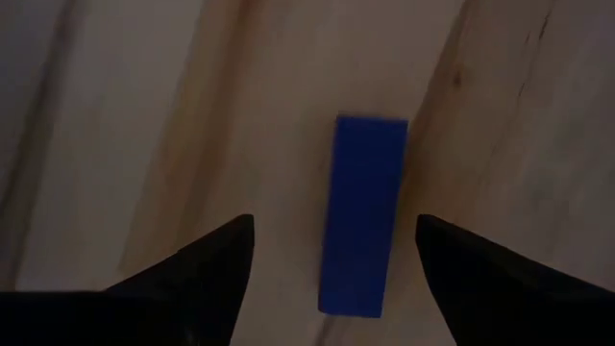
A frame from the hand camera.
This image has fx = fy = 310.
[INFO] 3D dist the point at [214, 69] to the point at [189, 266]: 3.2in
[INFO] deeper object, the point at [20, 175] vs the point at [189, 266]: The point at [20, 175]
[INFO] lens-to-point at [88, 269] distance: 5.3in
[INFO] distance camera to the point at [542, 210]: 4.9in
[INFO] straight-line distance the point at [542, 210] to the point at [242, 113]: 5.0in
[INFO] camera depth of the point at [199, 166]: 5.0in
[INFO] depth to the point at [242, 113]: 4.9in
